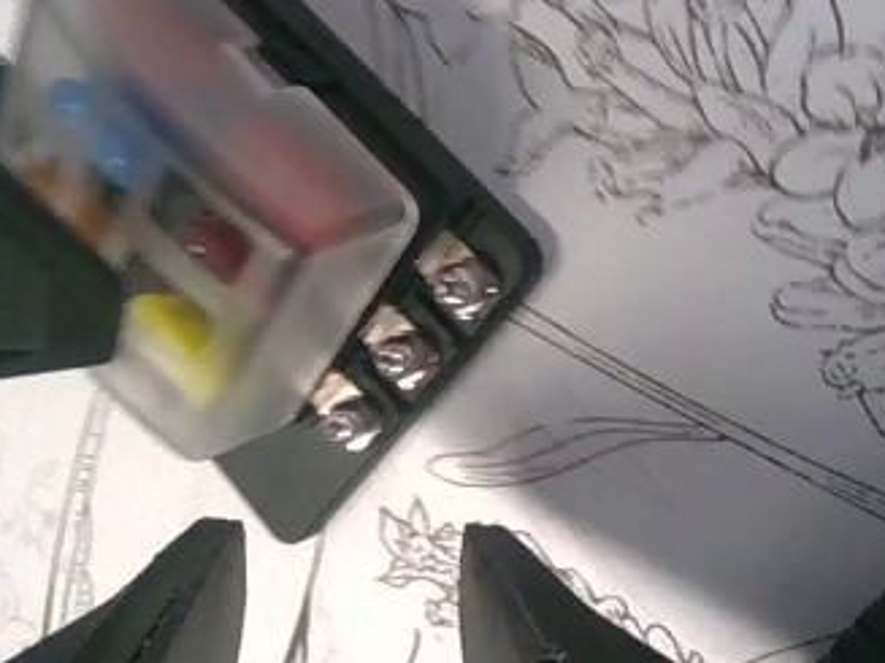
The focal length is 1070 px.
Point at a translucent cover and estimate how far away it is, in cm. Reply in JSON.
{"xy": [253, 228], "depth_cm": 13.3}
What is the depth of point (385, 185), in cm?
14.5
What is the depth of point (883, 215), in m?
0.127
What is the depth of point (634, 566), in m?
0.156
